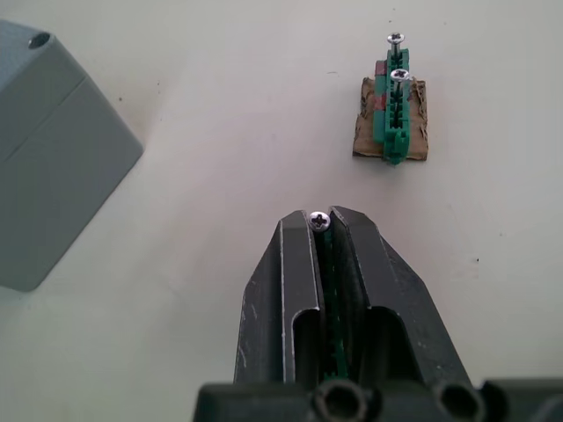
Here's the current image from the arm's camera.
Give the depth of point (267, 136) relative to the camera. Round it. approx. 14 cm
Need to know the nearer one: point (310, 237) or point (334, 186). point (310, 237)
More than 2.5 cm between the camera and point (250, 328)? yes
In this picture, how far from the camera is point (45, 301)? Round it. approx. 12 cm
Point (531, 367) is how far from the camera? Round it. approx. 9 cm
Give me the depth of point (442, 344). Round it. approx. 6 cm
